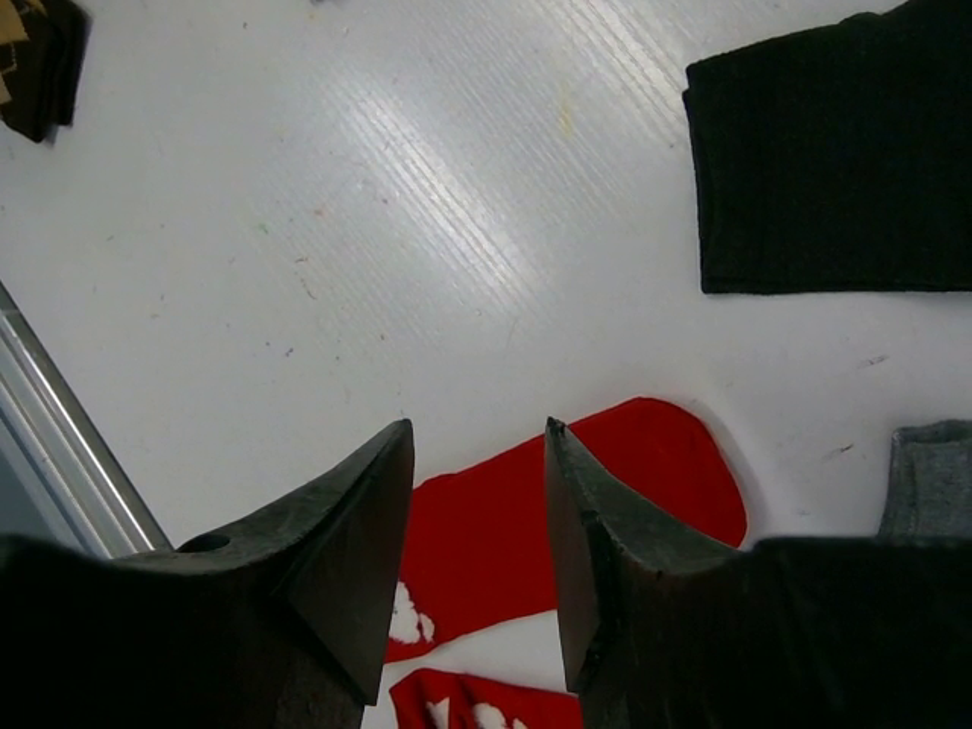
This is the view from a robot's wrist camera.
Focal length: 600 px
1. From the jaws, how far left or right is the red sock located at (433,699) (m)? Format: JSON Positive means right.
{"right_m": -0.030}
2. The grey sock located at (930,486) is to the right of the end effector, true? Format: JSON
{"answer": true}
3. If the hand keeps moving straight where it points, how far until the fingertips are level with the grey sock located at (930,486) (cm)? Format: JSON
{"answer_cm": 1.9}
